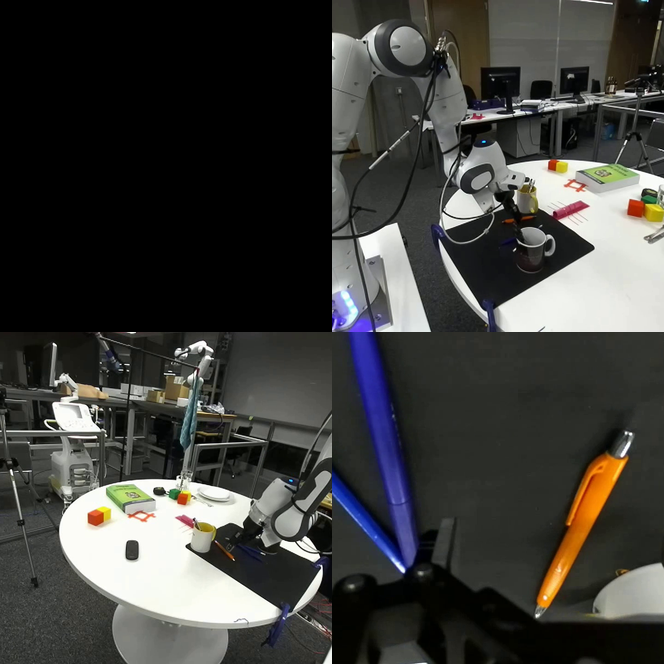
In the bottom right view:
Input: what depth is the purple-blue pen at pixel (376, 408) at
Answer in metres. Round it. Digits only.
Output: 0.15
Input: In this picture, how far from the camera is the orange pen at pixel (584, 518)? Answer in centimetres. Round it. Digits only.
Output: 19
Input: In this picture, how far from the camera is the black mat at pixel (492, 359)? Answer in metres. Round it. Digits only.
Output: 0.15
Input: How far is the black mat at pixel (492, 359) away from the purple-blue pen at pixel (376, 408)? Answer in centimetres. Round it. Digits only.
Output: 5
